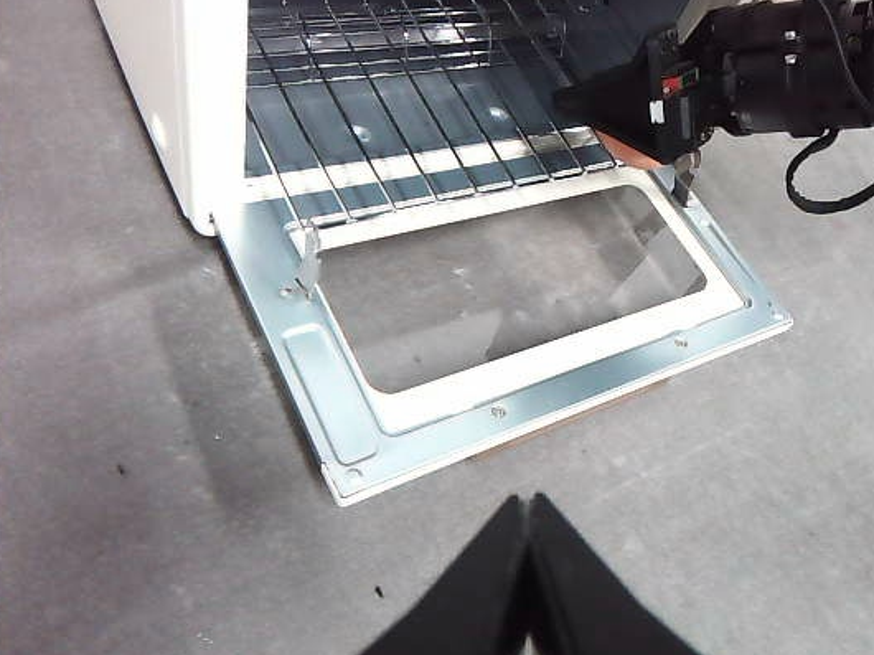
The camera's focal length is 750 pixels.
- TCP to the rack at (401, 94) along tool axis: 38.8cm
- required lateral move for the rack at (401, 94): left
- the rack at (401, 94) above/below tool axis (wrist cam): up 4.7cm
